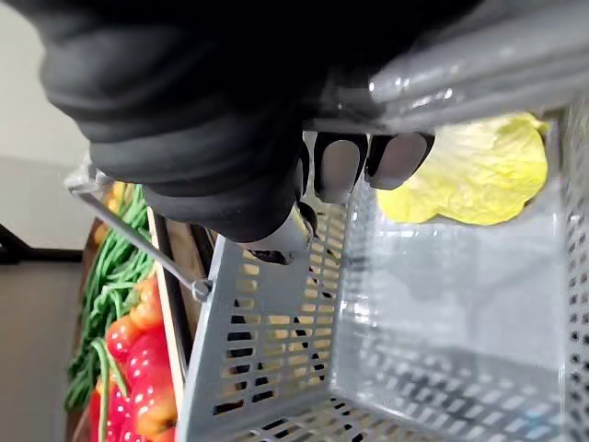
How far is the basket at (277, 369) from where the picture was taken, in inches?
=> 10.0in
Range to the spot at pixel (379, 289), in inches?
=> 11.5in
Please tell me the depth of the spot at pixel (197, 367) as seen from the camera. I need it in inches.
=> 8.0in
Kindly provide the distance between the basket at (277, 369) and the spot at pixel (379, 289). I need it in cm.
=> 13.1cm
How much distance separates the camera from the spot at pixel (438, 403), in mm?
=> 241mm
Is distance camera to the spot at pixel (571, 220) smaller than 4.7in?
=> No
